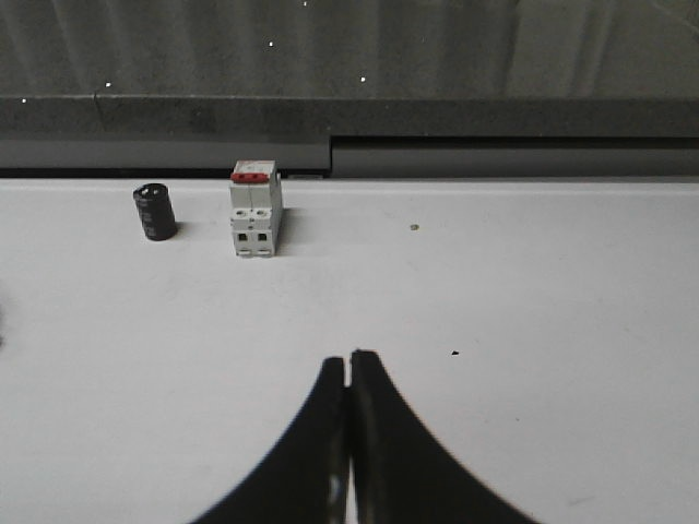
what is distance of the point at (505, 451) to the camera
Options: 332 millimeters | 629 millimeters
332 millimeters
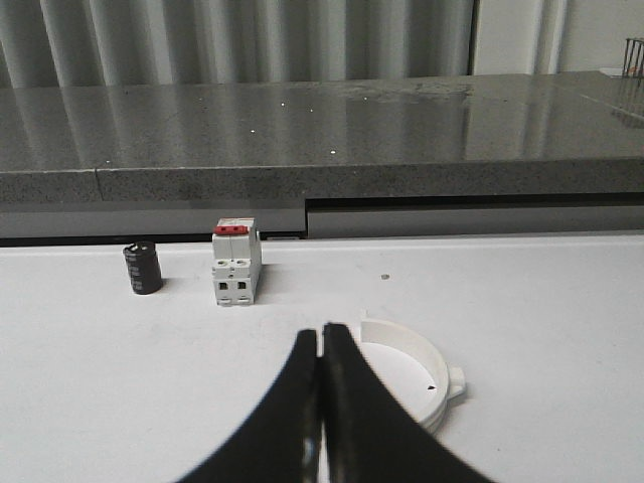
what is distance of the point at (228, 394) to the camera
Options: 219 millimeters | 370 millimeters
370 millimeters
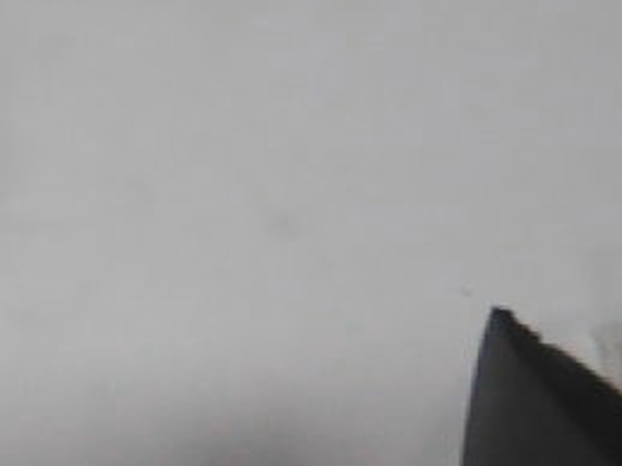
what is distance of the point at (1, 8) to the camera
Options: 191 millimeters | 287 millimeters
287 millimeters
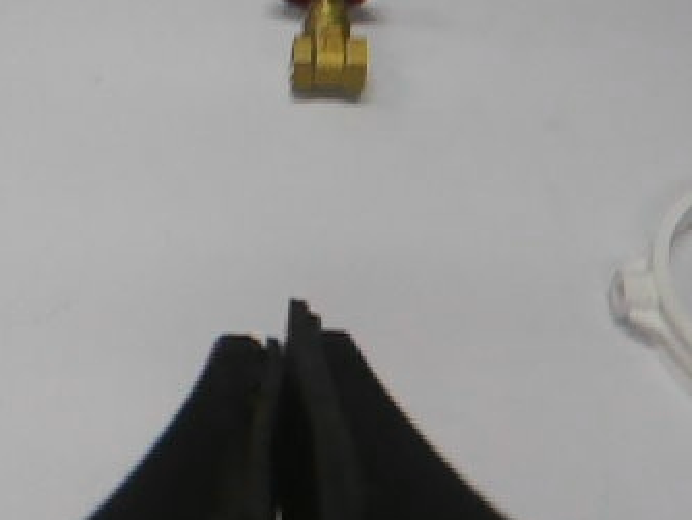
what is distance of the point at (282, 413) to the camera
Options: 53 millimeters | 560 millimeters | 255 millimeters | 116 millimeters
116 millimeters
